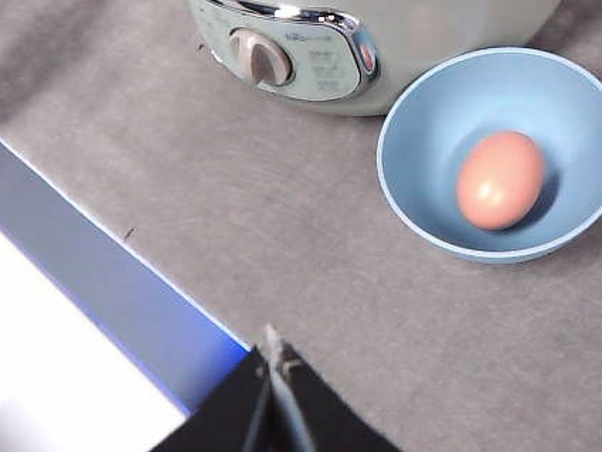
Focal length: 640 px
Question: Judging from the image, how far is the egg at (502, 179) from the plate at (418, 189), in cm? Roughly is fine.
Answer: 5 centimeters

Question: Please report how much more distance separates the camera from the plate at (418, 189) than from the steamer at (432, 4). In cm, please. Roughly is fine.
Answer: 5 centimeters

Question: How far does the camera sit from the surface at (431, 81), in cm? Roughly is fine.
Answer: 36 centimeters

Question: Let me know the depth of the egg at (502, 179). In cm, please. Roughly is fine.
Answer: 34 centimeters

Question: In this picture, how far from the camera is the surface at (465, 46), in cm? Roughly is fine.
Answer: 35 centimeters

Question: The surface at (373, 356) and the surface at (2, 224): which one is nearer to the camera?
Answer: the surface at (373, 356)

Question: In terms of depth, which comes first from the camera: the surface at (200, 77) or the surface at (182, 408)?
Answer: the surface at (182, 408)

